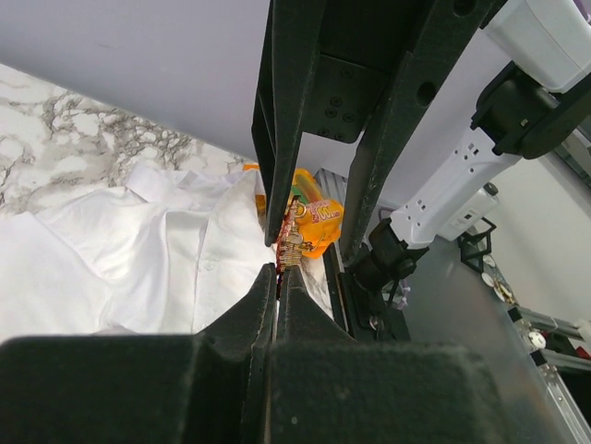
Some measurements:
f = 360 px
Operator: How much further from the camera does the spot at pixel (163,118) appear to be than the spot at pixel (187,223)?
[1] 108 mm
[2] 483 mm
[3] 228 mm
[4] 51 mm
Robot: [3] 228 mm
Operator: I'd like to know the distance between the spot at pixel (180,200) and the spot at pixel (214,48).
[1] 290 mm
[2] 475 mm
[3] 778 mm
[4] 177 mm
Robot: [1] 290 mm
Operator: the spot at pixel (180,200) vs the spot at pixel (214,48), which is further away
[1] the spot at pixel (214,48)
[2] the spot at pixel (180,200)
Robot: [1] the spot at pixel (214,48)
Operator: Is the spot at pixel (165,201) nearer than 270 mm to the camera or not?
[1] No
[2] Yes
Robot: [1] No
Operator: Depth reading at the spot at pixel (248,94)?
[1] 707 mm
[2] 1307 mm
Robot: [1] 707 mm
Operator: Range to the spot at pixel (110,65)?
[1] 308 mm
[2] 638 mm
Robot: [2] 638 mm
